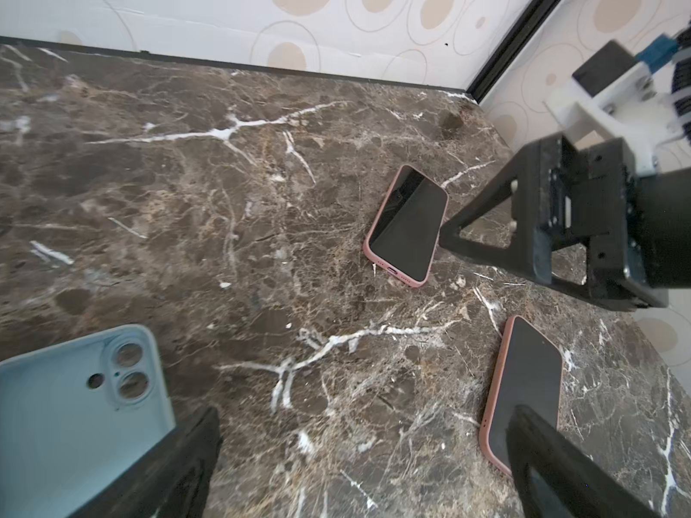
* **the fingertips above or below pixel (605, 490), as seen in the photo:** above
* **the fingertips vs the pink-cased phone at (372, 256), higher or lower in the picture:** lower
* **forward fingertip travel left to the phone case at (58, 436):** 38 mm
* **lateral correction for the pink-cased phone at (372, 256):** right
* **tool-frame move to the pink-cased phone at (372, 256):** 14 mm to the right, 38 mm down and 195 mm forward
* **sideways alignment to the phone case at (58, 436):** 159 mm to the left
